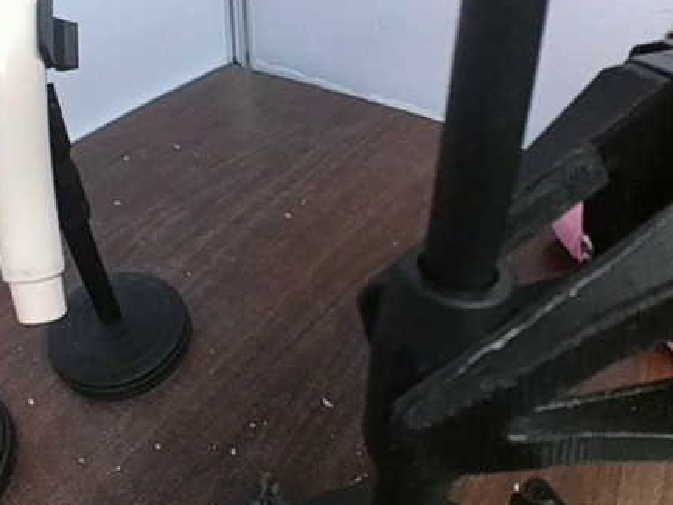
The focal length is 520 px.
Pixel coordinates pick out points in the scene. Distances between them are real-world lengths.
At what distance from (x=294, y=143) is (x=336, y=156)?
54 mm

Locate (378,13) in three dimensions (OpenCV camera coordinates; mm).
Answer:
(51, -317, 642)

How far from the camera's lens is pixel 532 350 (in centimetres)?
6.6

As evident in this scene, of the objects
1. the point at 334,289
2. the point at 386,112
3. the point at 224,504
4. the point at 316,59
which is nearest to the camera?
the point at 224,504

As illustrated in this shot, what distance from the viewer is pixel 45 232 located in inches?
8.20

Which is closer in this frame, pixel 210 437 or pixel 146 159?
pixel 210 437

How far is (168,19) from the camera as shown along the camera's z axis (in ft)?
2.17

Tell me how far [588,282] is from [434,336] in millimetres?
24

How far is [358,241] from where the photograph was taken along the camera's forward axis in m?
0.44

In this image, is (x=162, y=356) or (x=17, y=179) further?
(x=162, y=356)

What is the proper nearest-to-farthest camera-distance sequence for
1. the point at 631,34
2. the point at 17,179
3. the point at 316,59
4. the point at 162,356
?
the point at 17,179, the point at 162,356, the point at 631,34, the point at 316,59

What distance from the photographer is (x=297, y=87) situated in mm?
678

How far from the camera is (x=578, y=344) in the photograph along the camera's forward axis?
6.3 centimetres

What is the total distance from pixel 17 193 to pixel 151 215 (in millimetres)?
274

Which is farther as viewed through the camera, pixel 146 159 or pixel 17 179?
pixel 146 159

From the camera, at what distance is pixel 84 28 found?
56.0 centimetres

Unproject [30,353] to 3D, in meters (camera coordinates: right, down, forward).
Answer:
(-0.231, 0.076, 0.345)

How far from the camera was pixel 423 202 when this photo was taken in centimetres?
48.0

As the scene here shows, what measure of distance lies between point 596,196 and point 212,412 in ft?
0.90

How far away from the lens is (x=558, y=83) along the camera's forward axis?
0.56 meters

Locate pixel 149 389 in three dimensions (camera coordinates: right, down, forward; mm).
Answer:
(-124, 90, 325)

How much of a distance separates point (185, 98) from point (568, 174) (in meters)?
0.65

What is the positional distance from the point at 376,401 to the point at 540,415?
0.090 ft
